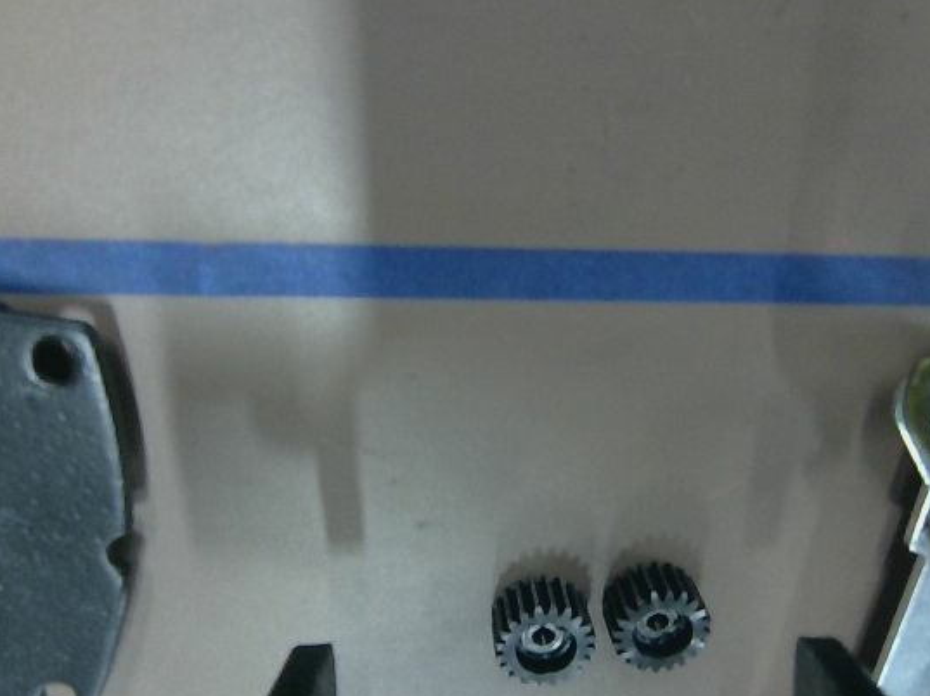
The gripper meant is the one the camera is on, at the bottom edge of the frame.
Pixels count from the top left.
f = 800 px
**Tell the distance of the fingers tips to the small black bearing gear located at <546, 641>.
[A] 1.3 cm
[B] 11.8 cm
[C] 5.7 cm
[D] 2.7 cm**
[A] 1.3 cm

